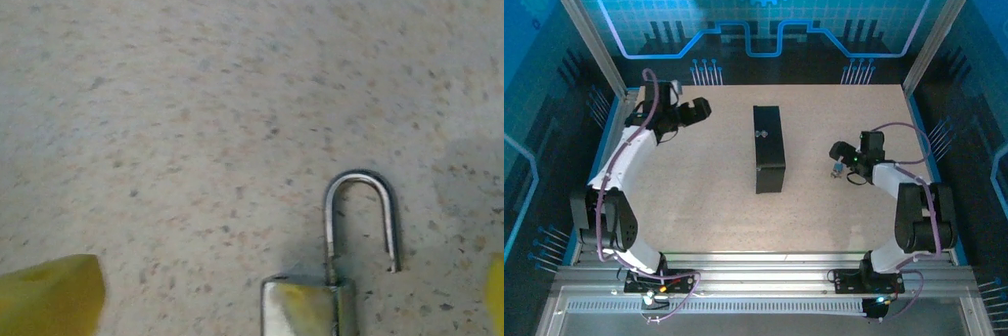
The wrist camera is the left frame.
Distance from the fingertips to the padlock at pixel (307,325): 4 centimetres.
